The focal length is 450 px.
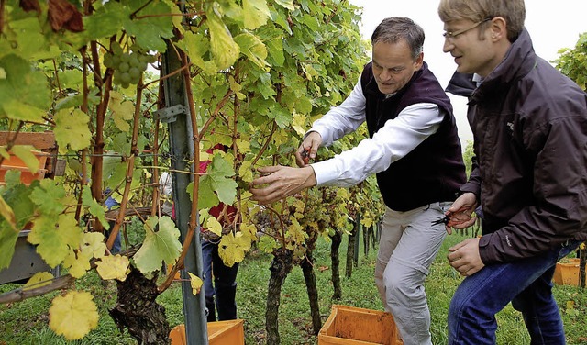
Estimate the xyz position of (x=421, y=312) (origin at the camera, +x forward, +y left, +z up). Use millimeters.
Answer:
(2332, -660, -721)

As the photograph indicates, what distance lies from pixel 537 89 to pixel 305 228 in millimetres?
2838

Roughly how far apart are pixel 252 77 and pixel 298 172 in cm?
42

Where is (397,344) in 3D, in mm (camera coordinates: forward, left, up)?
(2961, -682, -1126)

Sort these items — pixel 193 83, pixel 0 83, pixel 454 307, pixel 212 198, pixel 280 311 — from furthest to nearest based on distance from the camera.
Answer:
1. pixel 280 311
2. pixel 193 83
3. pixel 454 307
4. pixel 212 198
5. pixel 0 83

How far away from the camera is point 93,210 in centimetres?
100

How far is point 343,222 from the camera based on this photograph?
195 inches

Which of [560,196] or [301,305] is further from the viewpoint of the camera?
[301,305]

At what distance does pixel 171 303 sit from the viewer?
5734mm

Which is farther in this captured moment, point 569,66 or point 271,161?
point 569,66

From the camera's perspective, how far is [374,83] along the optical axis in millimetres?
2484

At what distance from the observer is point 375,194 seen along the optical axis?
6.29 metres

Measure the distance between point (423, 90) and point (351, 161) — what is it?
1.95ft

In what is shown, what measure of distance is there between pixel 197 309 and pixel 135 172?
1.65 ft

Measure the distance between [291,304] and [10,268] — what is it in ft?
16.2

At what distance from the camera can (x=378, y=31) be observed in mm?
2195

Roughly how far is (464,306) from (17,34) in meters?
1.66

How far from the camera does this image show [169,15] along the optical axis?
963 millimetres

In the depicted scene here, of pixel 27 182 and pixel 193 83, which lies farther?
pixel 193 83

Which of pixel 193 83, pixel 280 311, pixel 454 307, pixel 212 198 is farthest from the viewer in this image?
pixel 280 311

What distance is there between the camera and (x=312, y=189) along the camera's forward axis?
3236 mm

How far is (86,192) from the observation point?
3.31 ft

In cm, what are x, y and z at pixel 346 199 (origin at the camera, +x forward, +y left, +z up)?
(471, -55, -28)
